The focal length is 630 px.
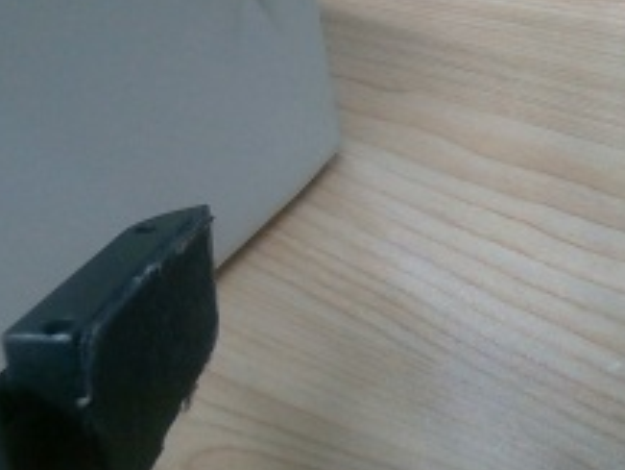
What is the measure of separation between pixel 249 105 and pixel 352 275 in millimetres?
49

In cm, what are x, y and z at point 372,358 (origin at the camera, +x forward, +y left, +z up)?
(14.2, -1.4, -2.8)

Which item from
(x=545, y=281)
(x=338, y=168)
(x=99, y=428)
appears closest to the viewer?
(x=99, y=428)

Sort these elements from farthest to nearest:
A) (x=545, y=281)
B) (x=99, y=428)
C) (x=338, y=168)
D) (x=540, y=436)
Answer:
(x=338, y=168) → (x=545, y=281) → (x=540, y=436) → (x=99, y=428)

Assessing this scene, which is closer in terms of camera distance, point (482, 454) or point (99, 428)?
point (99, 428)

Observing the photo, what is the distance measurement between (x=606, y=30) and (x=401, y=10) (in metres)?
0.080

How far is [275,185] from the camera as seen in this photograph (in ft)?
0.548

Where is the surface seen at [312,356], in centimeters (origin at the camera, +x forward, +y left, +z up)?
(14.6, -0.1, -2.8)

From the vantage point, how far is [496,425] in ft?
0.411

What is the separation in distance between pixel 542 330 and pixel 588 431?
25 mm

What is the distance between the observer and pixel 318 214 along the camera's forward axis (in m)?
0.177

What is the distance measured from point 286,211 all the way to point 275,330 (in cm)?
4.0

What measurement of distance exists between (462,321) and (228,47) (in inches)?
3.15

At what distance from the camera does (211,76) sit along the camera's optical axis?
135 mm

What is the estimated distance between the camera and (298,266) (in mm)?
165

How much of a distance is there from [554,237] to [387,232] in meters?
0.044

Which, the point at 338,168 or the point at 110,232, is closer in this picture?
the point at 110,232

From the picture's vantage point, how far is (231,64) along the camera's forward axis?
138 millimetres

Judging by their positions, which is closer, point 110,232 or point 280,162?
point 110,232

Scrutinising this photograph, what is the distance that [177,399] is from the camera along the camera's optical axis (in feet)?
0.283

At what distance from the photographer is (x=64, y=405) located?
6.7 cm

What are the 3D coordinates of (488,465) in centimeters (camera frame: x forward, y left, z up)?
(12.0, -3.5, -4.5)

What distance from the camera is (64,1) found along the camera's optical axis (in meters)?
0.105
